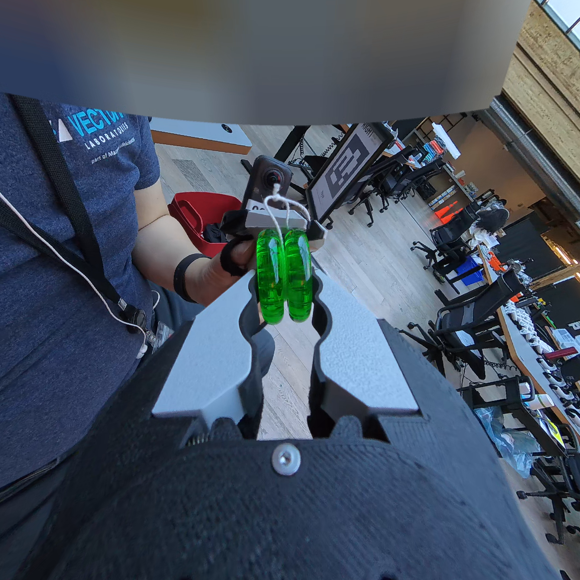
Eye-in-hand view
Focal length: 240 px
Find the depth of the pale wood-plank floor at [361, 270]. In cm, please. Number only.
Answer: 256.6
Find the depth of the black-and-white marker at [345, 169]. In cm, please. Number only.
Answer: 71.7
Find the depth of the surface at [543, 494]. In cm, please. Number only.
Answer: 219.5
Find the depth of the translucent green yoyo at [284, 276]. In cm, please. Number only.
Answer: 12.1
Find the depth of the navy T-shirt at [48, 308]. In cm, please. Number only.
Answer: 20.6
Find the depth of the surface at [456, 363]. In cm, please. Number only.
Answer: 284.9
